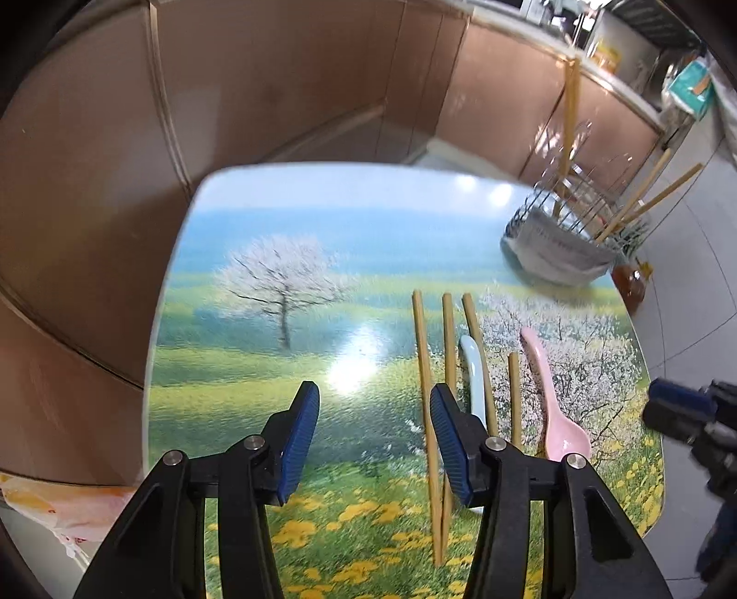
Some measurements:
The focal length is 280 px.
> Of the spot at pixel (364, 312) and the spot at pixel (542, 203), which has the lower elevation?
The spot at pixel (364, 312)
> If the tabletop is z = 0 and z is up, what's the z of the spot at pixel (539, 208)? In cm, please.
Approx. 7.6 cm
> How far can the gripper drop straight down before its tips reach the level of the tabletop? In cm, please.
Approx. 7.9 cm
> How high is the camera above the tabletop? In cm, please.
Approx. 20.9 cm
